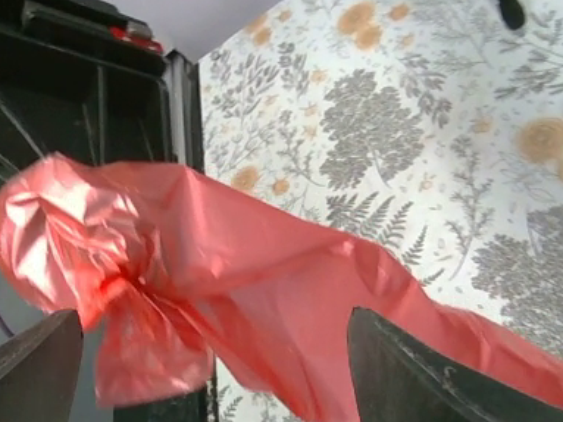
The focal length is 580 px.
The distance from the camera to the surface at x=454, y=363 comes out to 10.7 cm.
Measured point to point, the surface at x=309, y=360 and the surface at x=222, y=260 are 4.4 cm apart.
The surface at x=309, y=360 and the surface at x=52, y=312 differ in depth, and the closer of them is the surface at x=52, y=312.
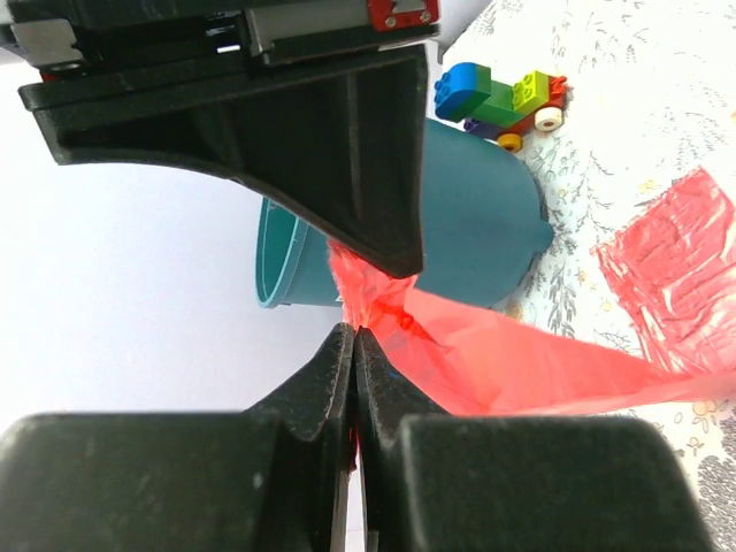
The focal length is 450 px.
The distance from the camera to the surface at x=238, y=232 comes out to 62.0 cm.
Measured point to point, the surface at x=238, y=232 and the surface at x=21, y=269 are 25.7 cm apart.
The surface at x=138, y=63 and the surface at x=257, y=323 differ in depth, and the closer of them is the surface at x=138, y=63.
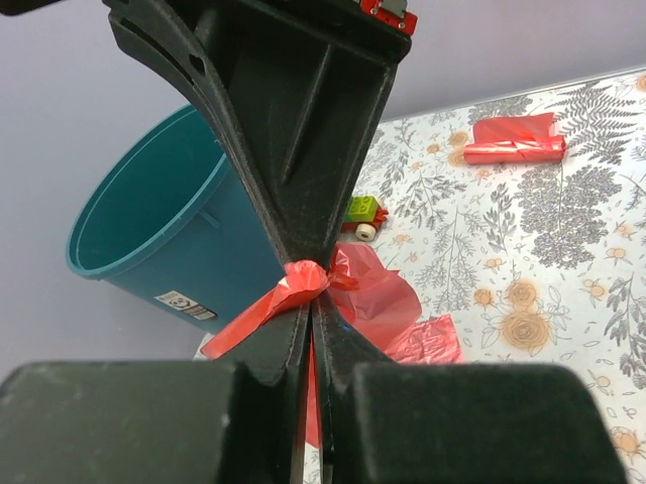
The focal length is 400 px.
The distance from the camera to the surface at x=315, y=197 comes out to 13.7 cm.
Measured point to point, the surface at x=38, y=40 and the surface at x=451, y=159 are 57.7 cm apart.
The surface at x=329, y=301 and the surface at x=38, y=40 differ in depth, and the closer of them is the surface at x=329, y=301.
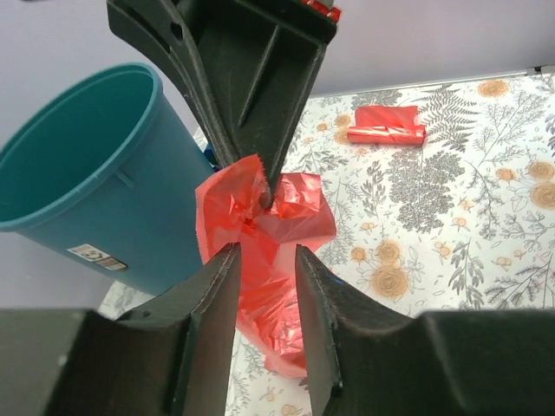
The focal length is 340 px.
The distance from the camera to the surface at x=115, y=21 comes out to 16.5 cm.
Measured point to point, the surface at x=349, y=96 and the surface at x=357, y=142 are 12.9 cm apart.
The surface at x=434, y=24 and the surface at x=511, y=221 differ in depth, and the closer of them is the surface at x=511, y=221.
